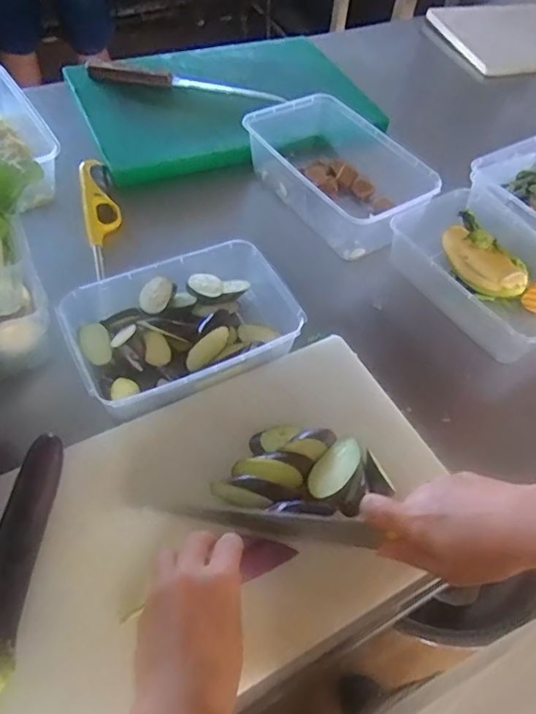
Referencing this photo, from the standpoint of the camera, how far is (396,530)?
1.337ft

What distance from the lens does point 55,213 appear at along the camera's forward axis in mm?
733

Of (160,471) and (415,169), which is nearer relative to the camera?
(160,471)

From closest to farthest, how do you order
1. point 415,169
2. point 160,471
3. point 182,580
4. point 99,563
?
point 182,580 < point 99,563 < point 160,471 < point 415,169

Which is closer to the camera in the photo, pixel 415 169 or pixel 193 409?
pixel 193 409

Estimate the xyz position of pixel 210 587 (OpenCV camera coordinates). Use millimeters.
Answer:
(-36, 144, 343)

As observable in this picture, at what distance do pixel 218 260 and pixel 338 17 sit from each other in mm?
1996

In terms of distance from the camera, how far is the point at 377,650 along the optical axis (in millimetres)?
1133

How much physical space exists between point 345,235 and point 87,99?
0.46m

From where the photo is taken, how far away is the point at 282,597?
1.479ft

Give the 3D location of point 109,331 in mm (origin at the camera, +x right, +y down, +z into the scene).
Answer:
(-169, -28, 581)

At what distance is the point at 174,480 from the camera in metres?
0.50

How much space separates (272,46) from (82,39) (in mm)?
1370

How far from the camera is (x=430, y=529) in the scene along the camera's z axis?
1.264 feet

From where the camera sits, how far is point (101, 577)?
0.43 m

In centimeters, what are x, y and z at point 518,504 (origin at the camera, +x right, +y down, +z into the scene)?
(17.1, 10.1, 37.3)

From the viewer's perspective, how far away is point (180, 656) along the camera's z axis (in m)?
0.32

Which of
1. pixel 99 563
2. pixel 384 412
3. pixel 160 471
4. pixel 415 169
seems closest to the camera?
pixel 99 563

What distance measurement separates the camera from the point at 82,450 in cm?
49.2

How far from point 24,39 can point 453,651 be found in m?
2.36

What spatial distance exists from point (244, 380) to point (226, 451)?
81 mm

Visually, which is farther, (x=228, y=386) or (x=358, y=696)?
(x=358, y=696)

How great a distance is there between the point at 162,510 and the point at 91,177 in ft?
1.57
